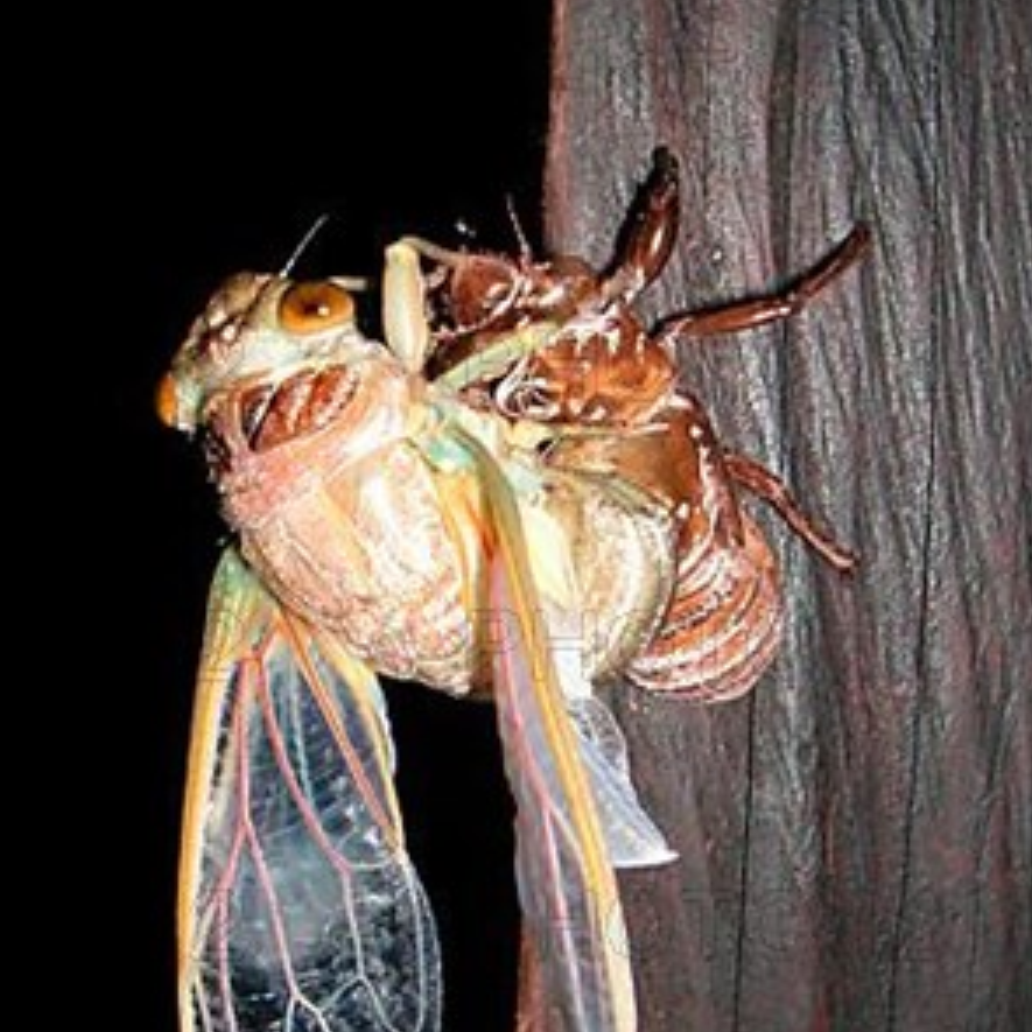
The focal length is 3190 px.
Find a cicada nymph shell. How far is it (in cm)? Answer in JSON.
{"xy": [641, 425], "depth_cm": 15.7}
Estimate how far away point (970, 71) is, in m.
0.156
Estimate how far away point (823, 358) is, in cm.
15.6
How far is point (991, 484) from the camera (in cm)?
15.9
